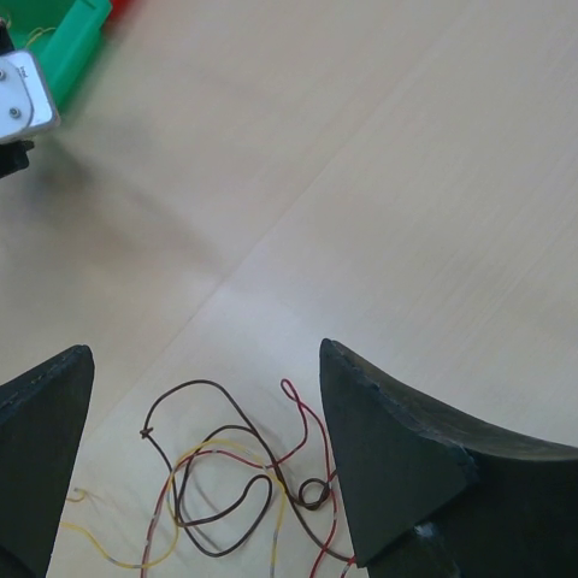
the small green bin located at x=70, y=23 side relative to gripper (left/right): left
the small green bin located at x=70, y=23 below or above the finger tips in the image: above
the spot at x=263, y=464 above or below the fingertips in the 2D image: below
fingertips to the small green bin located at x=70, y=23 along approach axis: 0.369 m
